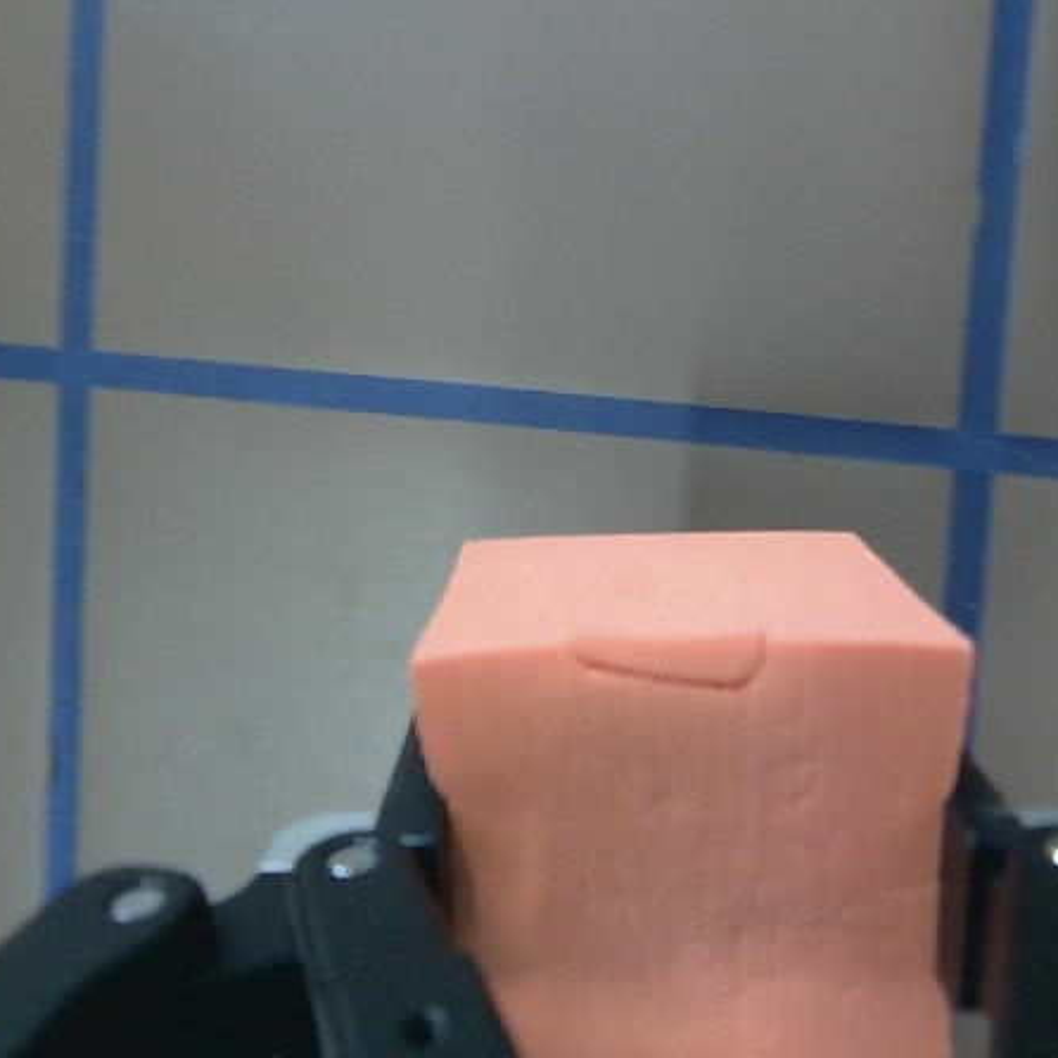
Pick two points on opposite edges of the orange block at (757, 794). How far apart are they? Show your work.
Actual size ≈ 5.7 cm
Opposite edges: (442, 794), (947, 794)
Size in the image = 947 - 442 = 505 px
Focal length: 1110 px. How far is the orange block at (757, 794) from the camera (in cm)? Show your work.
Depth = focal length · actual size / size in the image = 1110 · 5.7 / 505 = 12.5 cm
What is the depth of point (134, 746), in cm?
29.9
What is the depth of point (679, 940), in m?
0.126
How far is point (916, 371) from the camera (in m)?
0.266
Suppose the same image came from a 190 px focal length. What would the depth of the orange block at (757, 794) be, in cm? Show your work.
Depth = focal length · actual size / size in the image = 190 · 5.7 / 505 = 2.1 cm
